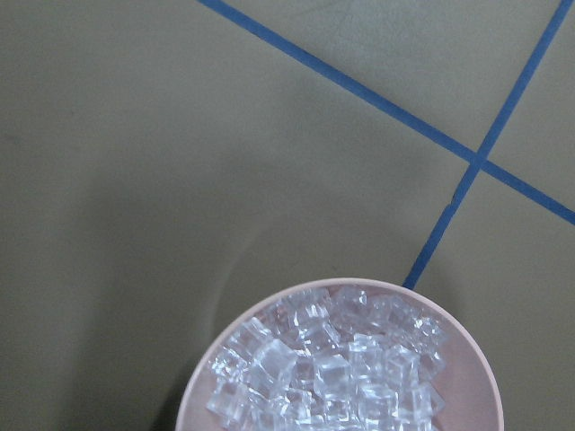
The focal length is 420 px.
Q: Tell me if the ice at pixel column 332, row 368 would slide into a 1.1cm opening without touching the sides.
a) No
b) Yes
A: a
Q: Give the 3D distance separating the ice at pixel column 332, row 368 and the pink bowl at pixel column 465, row 383.
a) 36cm
b) 5cm
c) 9cm
d) 18cm
A: c
Q: Distance of the pink bowl from the lens?
a) 13cm
b) 42cm
c) 19cm
d) 28cm
A: d
